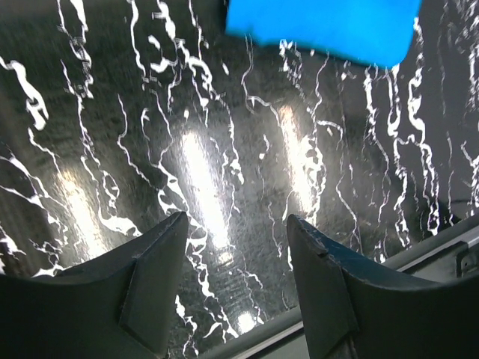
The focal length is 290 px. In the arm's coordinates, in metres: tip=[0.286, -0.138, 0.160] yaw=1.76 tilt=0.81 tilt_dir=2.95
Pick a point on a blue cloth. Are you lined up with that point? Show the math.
Blue cloth: at (364, 31)
Spot straight below the gripper: (182, 182)
Error right in the picture ~ 0.185 m
Error up in the picture ~ 0.160 m
Picture right, in the arm's axes = (cos(yaw), sin(yaw)) = (cos(1.76), sin(1.76)) = (-0.188, 0.982)
Picture up, in the arm's axes = (-sin(yaw), cos(yaw)) = (-0.982, -0.188)
Move = error right * picture right + error up * picture up = 0.185 * (-0.188, 0.982) + 0.160 * (-0.982, -0.188) = (-0.192, 0.152) m
Goal = tip + move = (0.286, -0.138) + (-0.192, 0.152) = (0.094, 0.014) m
Distance to move = sqrt((-0.192)**2 + 0.152**2) = 0.245 m
Lined up (within 0.02 m)? 0.245 >= 0.02, so no
